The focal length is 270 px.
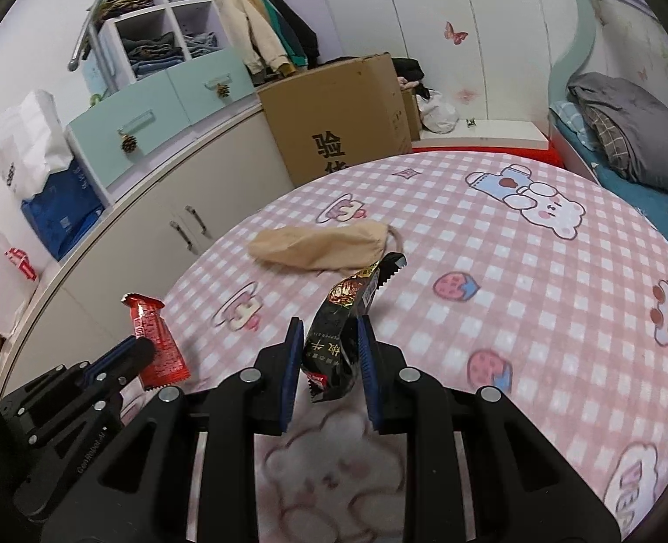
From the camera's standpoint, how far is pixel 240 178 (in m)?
0.84

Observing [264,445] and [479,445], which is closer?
[479,445]

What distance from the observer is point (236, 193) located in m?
0.84

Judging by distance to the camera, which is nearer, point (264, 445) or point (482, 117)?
point (264, 445)

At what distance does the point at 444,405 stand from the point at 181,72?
1.03m

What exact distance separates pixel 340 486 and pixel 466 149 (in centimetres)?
124.0

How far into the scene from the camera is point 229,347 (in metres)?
0.19

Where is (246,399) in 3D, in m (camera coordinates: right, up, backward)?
(-0.025, -0.038, -0.070)

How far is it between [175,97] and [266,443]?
950 mm

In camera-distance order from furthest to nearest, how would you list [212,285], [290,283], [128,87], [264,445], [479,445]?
[128,87] → [212,285] → [290,283] → [264,445] → [479,445]

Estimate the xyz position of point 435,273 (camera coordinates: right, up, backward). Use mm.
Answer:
(73, -2, -186)

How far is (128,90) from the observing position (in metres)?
0.47

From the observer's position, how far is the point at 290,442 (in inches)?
5.16

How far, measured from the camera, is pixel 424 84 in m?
1.10

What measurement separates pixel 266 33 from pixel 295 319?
1.19m

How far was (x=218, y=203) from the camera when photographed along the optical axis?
0.78 meters

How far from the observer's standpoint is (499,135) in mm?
944

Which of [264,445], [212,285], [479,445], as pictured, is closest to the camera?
[479,445]

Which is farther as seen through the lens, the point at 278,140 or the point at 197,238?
the point at 278,140

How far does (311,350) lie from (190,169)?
0.76 meters

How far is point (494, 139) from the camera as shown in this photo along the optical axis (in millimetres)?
940

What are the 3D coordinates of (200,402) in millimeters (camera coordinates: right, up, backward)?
(-42, -42, -71)

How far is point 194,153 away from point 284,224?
1.968ft
